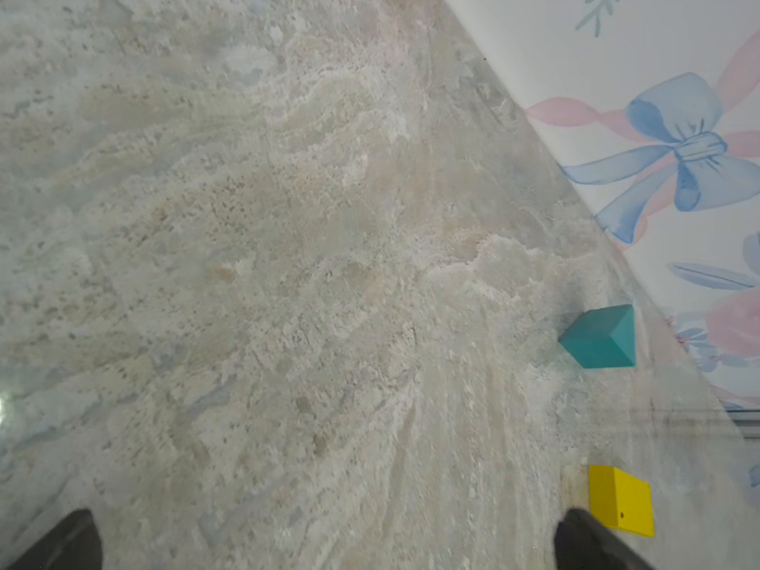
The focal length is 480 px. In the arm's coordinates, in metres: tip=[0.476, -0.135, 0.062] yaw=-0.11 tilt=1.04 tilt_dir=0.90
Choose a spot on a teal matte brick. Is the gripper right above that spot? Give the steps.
Teal matte brick: pixel (600, 339)
Spot straight below the gripper: (218, 506)
Error right in the picture ≈ 0.237 m
Error up in the picture ≈ 0.069 m
Picture right, in the arm's axes = (cos(yaw), sin(yaw)) = (cos(-0.11), sin(-0.11)) = (0.994, -0.110)
Picture up, in the arm's axes = (-sin(yaw), cos(yaw)) = (0.110, 0.994)
Move = error right * picture right + error up * picture up = 0.237 * (0.994, -0.110) + 0.069 * (0.110, 0.994) = (0.243, 0.043) m
Target = tip + move = (0.476, -0.135) + (0.243, 0.043) = (0.719, -0.092) m
Length of the move = sqrt(0.243^2 + 0.043^2) = 0.247 m
Lined up (within 0.02 m)? 0.247 >= 0.02, so no
